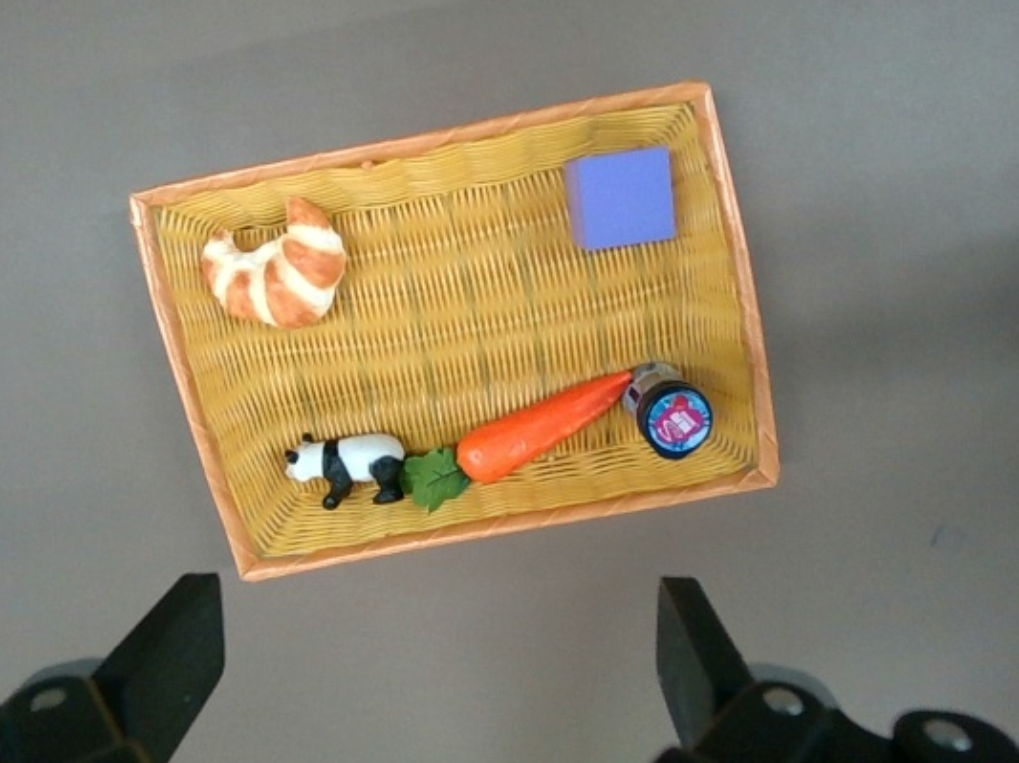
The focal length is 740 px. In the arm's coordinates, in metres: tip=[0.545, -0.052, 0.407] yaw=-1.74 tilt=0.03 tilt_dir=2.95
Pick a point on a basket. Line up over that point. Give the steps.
Basket: pixel (473, 312)
Where the gripper would land: (473, 358)
Offset right in the picture ≈ 0.000 m
Offset up in the picture ≈ 0.036 m
Picture right, in the arm's axes = (cos(yaw), sin(yaw)) = (cos(-1.74), sin(-1.74)) = (-0.168, -0.986)
Picture up, in the arm's axes = (-sin(yaw), cos(yaw)) = (0.986, -0.168)
Move = offset right × picture right + offset up × picture up = 0.000 × (-0.168, -0.986) + 0.036 × (0.986, -0.168) = (0.035, -0.006) m
Target = tip + move = (0.545, -0.052) + (0.035, -0.006) = (0.580, -0.058) m
Length of the move = √(0.035² + (-0.006)²) = 0.036 m
Lined up before moving (within 0.02 m)? 0.036 ≥ 0.02, so no
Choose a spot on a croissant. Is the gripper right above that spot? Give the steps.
Croissant: pixel (281, 283)
Where the gripper would land: (473, 358)
Offset right in the picture ≈ -0.130 m
Offset up in the picture ≈ 0.062 m
Picture right, in the arm's axes = (cos(yaw), sin(yaw)) = (cos(-1.74), sin(-1.74)) = (-0.168, -0.986)
Picture up, in the arm's axes = (-sin(yaw), cos(yaw)) = (0.986, -0.168)
Move = offset right × picture right + offset up × picture up = -0.130 × (-0.168, -0.986) + 0.062 × (0.986, -0.168) = (0.083, 0.118) m
Target = tip + move = (0.545, -0.052) + (0.083, 0.118) = (0.628, 0.066) m
Length of the move = √(0.083² + 0.118²) = 0.144 m
Lined up (within 0.02 m)? 0.144 ≥ 0.02, so no
